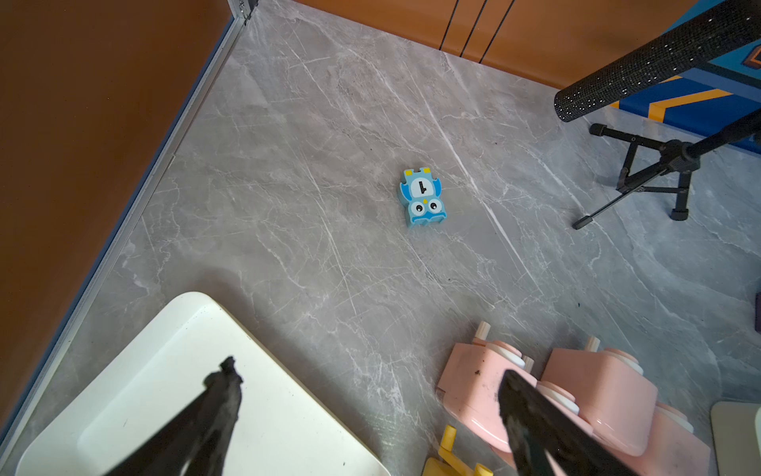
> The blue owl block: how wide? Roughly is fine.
5cm
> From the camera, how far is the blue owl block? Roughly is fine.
34cm
